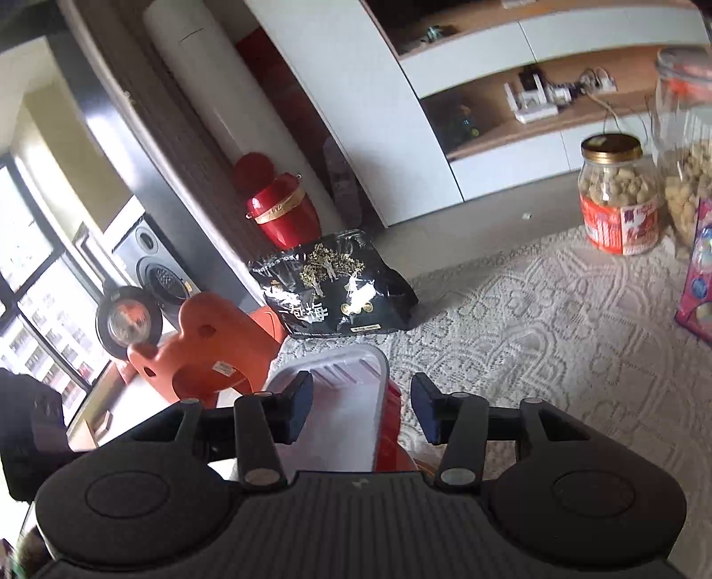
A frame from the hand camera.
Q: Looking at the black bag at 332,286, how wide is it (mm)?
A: 150 mm
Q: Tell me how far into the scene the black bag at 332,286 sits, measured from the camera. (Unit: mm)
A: 465 mm
